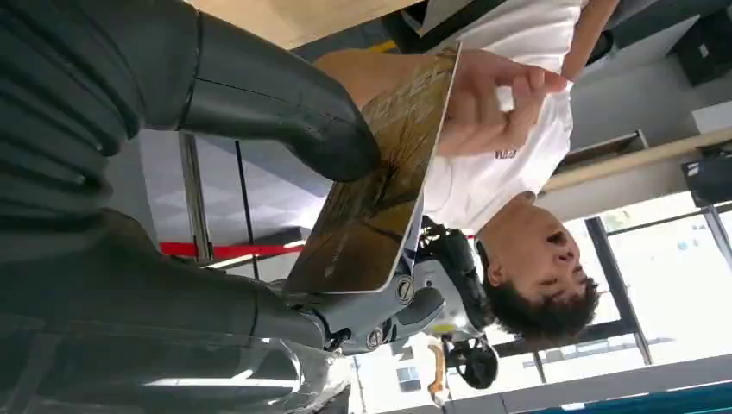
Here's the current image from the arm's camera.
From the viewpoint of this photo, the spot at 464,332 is 1.65 m away.
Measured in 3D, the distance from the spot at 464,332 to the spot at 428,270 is 0.32 m.
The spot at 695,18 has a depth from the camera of 2.36 m.
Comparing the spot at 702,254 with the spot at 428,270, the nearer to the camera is the spot at 428,270.
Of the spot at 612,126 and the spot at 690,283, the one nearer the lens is the spot at 612,126.
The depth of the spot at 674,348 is 4.61 m.
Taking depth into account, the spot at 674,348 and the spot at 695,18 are 4.10 m apart.
